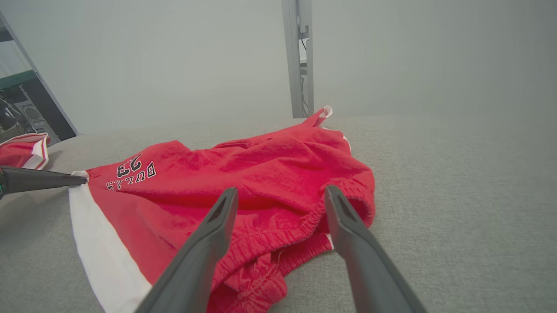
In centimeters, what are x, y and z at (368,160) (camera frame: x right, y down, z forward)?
(10.5, -1.5, 24.6)

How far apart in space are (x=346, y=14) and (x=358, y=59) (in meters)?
0.11

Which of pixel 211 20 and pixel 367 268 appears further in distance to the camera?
pixel 211 20

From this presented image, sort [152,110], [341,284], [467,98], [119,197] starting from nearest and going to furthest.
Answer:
[341,284]
[119,197]
[467,98]
[152,110]

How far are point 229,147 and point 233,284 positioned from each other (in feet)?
0.55

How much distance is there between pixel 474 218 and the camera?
6.58 inches

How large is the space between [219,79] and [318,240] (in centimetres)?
64.7

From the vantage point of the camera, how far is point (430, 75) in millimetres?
544

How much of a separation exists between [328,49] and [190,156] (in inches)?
19.79

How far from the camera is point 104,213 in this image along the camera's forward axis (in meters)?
0.20

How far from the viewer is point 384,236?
0.16m

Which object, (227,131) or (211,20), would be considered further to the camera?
(211,20)

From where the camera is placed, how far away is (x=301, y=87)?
64.0 cm

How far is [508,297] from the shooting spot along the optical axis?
12.2 centimetres

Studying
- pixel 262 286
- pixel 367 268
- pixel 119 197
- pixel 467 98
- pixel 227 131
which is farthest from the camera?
pixel 467 98

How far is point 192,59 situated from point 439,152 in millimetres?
679

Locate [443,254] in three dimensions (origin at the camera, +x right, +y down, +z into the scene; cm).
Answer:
(11.7, 5.8, 14.8)

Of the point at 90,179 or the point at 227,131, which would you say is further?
the point at 227,131

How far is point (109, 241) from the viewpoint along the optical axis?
0.601 ft

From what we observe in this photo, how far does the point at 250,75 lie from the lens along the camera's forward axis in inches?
25.16

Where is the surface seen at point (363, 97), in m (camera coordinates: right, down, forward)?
(0.246, -0.222, 0.615)

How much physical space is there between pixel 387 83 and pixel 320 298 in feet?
2.01

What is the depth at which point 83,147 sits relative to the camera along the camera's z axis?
1.361 ft
